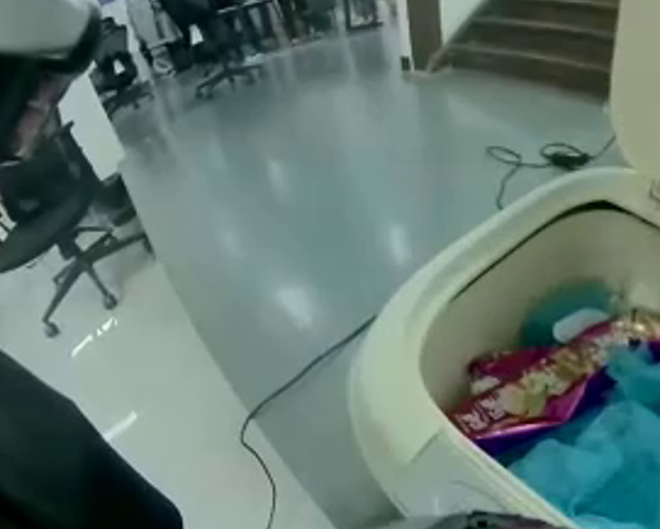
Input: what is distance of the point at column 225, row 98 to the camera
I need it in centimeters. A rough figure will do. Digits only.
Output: 323
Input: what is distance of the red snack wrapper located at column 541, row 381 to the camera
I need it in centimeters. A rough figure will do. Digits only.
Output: 22
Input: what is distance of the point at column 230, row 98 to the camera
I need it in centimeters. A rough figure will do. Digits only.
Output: 316
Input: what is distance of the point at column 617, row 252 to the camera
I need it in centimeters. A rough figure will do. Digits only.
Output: 24
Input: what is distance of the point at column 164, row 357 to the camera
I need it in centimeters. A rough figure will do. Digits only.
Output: 137
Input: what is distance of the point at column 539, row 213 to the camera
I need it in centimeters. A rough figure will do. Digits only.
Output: 22
